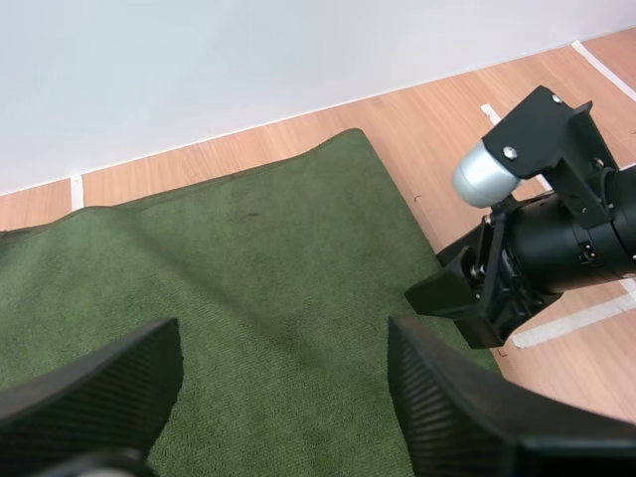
**Question:** what depth is the towel at x=239, y=288 at
Round it. Reply in plain English.
**Answer:** The towel at x=239, y=288 has a depth from the camera of 0.33 meters.

**Question:** Estimate the distance from the camera to the spot at x=499, y=90. Round it. Reply in plain English.
**Answer:** Along the camera's viewing axis, the spot at x=499, y=90 is 0.45 meters out.

**Question:** How far away from the viewer does the spot at x=286, y=310 sit? Round it. Reply in plain English.
**Answer:** The z-distance from the camera to the spot at x=286, y=310 is 0.32 meters.

**Question:** Which sits further from the lens, the spot at x=117, y=397 or the spot at x=621, y=257? Reply in plain English.
**Answer:** Of the spot at x=621, y=257 and the spot at x=117, y=397, the one farther from the camera is the spot at x=621, y=257.

**Question:** ok so the spot at x=481, y=302 and the spot at x=455, y=127, which one is further away from the camera in this shot
Reply in plain English.
**Answer:** Out of the spot at x=481, y=302 and the spot at x=455, y=127, the one further from the camera is the spot at x=455, y=127.

**Question:** From where this photo was taken, how far away is the spot at x=618, y=70? Round it. Reply in plain English.
**Answer:** The spot at x=618, y=70 sits 0.46 meters from the camera.

